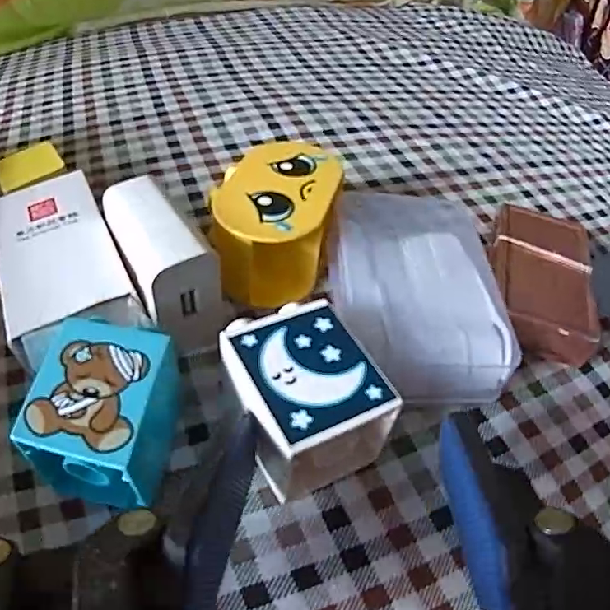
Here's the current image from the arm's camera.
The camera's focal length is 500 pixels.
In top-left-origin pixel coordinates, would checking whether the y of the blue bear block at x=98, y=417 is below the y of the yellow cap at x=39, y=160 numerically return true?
no

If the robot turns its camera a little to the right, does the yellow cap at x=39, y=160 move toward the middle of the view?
no

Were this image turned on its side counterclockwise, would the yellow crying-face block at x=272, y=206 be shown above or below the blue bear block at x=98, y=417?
above

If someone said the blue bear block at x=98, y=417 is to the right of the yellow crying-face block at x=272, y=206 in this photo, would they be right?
no

